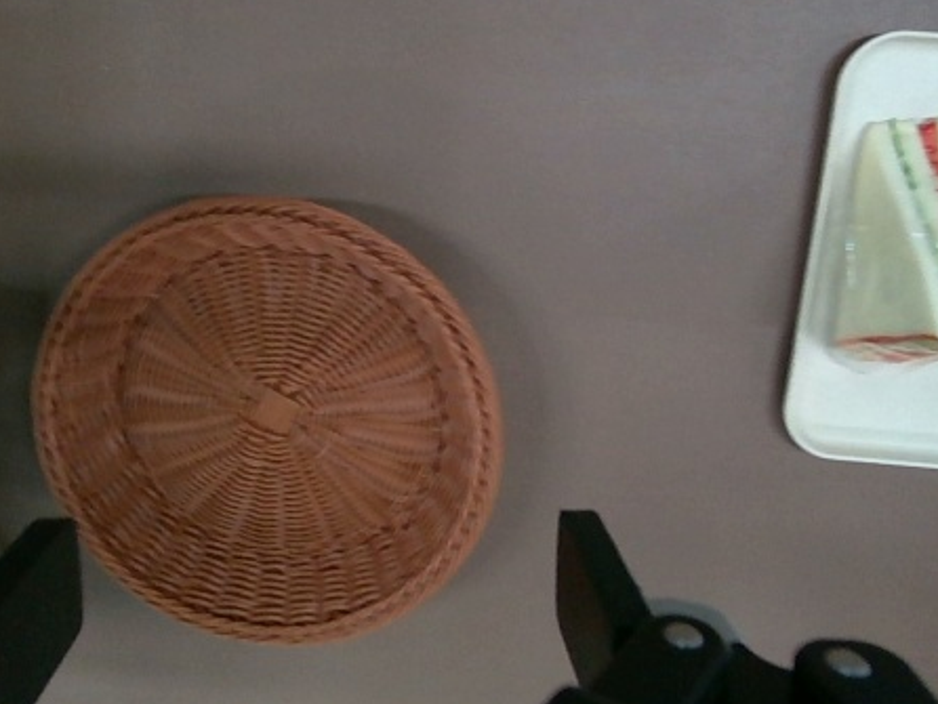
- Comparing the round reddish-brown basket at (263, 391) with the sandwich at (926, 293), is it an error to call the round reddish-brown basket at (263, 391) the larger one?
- no
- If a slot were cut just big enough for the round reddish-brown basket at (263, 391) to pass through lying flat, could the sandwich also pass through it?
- yes
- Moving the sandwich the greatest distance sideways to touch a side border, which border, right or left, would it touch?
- left
